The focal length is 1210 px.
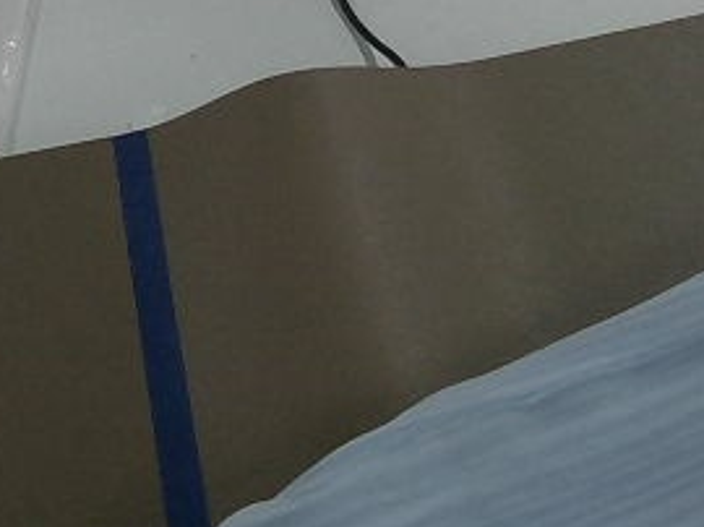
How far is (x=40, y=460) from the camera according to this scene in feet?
0.97

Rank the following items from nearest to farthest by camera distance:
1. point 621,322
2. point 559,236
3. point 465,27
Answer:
point 621,322 → point 559,236 → point 465,27

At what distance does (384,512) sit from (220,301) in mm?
79

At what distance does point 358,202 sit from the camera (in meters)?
0.33

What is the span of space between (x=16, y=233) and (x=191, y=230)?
4.8 centimetres

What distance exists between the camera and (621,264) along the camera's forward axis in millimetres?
318

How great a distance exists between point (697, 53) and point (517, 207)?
0.07m

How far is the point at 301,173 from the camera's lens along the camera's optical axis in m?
0.33

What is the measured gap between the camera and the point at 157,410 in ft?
0.99

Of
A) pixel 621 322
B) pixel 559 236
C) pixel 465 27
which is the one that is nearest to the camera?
pixel 621 322

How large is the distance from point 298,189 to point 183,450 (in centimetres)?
7.7

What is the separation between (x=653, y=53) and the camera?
0.35 metres

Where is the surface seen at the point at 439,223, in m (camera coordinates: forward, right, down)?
(0.324, 0.023, -0.011)

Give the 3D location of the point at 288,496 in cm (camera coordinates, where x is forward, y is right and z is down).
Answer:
(25.9, -1.4, 4.9)

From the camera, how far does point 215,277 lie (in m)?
0.32

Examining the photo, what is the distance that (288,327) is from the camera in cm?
31.0

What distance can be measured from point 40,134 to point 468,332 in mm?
237

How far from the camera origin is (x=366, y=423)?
0.30 m

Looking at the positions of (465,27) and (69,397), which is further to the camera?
(465,27)

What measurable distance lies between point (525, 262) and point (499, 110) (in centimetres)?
4.9

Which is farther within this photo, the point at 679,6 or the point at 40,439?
the point at 679,6

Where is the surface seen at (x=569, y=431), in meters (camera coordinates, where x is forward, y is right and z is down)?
(0.280, 0.049, 0.038)

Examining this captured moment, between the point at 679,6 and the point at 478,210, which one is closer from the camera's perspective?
the point at 478,210
